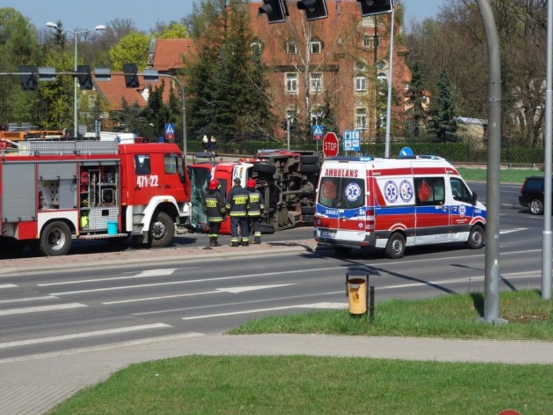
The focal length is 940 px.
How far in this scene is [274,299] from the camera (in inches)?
706

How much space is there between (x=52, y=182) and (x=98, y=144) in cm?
183

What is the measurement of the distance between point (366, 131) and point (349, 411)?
6326 centimetres

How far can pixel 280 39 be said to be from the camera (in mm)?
57242

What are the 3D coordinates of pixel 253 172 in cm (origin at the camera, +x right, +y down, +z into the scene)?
(-69, -105, 2848)

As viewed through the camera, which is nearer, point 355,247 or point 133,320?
point 133,320

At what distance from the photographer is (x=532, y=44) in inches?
2848

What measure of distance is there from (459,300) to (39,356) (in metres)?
7.34

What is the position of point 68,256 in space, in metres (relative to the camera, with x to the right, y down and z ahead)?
(-5.27, 1.25, 23.62)

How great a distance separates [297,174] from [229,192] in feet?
14.5

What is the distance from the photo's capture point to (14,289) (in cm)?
1882

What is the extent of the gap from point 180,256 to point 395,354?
505 inches

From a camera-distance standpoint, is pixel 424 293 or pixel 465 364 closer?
pixel 465 364

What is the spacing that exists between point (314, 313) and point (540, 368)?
18.1 feet

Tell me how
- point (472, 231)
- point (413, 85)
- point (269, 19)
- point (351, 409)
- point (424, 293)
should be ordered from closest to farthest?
point (351, 409) < point (269, 19) < point (424, 293) < point (472, 231) < point (413, 85)

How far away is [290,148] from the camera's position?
201ft

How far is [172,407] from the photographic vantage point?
8753 millimetres

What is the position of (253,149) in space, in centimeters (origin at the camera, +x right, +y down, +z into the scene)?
(-178, -441, 7178)

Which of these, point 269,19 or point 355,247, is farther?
point 355,247

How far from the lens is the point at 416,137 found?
232ft

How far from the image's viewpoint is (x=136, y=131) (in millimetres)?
74045

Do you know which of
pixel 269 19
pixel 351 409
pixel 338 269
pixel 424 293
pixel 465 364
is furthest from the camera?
pixel 338 269

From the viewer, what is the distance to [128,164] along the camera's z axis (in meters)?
25.4
